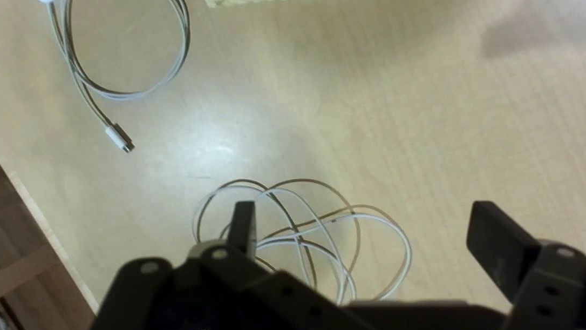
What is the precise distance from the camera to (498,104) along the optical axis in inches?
12.86

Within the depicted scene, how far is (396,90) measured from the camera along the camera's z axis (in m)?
0.342

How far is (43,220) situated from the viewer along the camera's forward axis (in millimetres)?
477

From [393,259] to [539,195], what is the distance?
0.452 feet

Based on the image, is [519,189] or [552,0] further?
[519,189]

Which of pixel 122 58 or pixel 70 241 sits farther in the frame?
pixel 70 241

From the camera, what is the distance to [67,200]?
1.505ft

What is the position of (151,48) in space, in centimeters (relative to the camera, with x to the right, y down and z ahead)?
(-13.6, -11.2, 38.4)

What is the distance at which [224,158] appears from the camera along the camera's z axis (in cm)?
39.7

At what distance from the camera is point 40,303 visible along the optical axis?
1.628 meters

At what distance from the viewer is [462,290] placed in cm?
37.7

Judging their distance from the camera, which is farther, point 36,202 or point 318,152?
point 36,202

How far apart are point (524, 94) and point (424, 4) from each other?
107 mm

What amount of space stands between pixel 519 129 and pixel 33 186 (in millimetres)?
514

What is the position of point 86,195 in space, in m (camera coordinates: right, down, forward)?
(-0.236, 0.035, 0.450)

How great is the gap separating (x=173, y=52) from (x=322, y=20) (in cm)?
14.6

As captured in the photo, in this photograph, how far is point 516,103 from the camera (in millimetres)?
324

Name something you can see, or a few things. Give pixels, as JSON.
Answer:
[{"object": "smaller cable", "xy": [186, 36]}]
